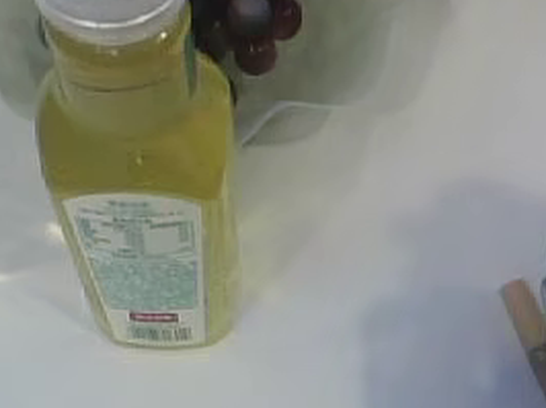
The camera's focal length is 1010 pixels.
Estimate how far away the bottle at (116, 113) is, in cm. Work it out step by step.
Actual size: about 5.9 cm
Endpoints: (38, 118), (231, 107)
Size in pixels = sqrt((231 - 38)^2 + (118 - 107)^2) = 193 px
Distance from the camera = focal length * actual size / size in pixels = 1010 * 5.9 / 193 = 30.9 cm
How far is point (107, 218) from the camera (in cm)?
32.3
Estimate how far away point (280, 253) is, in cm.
44.9
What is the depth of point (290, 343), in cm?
43.1
